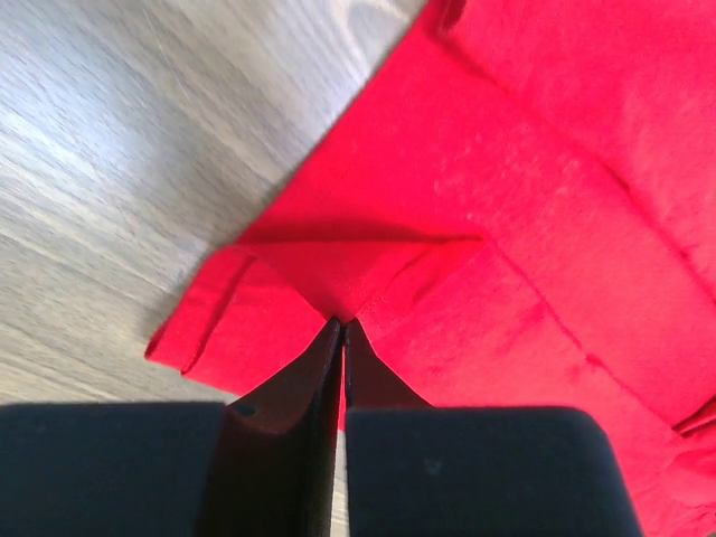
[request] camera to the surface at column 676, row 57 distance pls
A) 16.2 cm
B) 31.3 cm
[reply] A) 16.2 cm
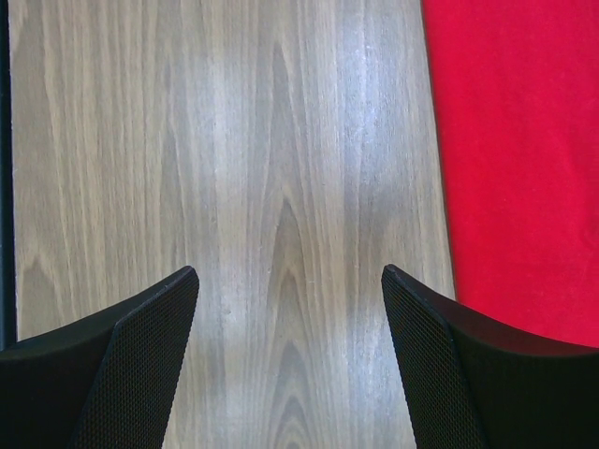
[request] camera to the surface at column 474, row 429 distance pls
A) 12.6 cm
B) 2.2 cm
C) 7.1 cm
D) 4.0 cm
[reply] C) 7.1 cm
